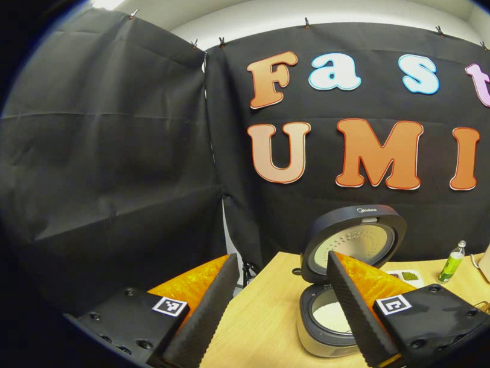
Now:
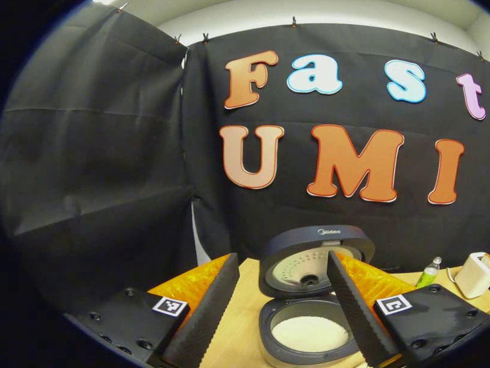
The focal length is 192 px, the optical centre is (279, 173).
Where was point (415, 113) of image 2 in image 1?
[431, 104]
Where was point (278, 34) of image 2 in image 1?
[293, 35]
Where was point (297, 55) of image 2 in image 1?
[315, 55]
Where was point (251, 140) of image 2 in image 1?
[279, 137]
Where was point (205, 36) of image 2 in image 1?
[221, 40]
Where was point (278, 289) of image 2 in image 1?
[319, 273]
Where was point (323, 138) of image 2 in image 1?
[348, 131]
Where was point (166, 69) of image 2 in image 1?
[188, 73]
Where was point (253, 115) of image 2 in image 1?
[279, 113]
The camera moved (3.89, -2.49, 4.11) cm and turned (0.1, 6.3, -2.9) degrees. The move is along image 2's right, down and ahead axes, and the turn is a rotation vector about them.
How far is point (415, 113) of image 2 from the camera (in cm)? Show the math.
Match in image 1: (431, 104)
Lens distortion: too large to triangulate
Depth ≈ 62.2 cm
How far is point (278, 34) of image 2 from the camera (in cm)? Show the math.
Match in image 1: (293, 35)
Lens distortion: too large to triangulate
Depth ≈ 75.4 cm
